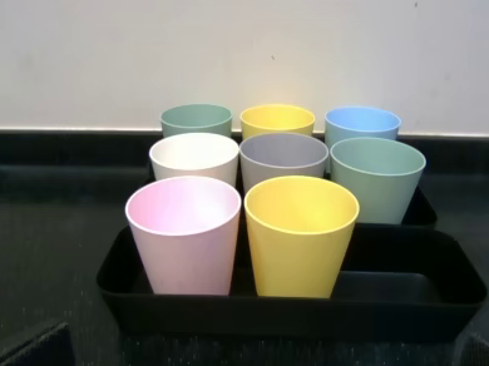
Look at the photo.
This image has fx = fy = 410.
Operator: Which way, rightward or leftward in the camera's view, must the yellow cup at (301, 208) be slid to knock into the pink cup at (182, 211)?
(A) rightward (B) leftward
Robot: (B) leftward
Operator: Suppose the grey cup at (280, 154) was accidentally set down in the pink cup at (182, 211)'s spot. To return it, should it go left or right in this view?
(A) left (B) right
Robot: (B) right
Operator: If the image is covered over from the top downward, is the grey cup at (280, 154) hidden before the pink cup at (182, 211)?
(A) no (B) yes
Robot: (B) yes
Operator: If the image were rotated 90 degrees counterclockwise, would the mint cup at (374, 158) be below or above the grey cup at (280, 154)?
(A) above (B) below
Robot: (A) above
